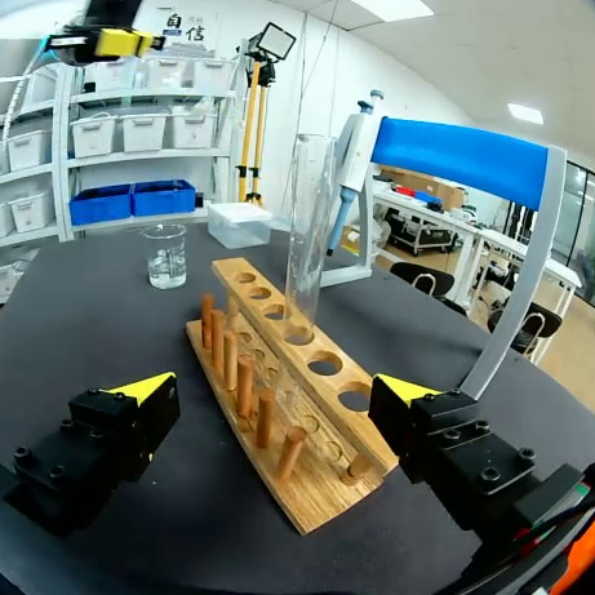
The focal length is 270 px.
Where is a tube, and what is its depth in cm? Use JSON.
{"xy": [315, 190], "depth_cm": 13.4}
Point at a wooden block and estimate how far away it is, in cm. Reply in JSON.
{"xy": [336, 383], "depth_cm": 14.2}
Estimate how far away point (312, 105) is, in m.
2.333
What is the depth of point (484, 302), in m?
2.142
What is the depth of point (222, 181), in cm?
216.5
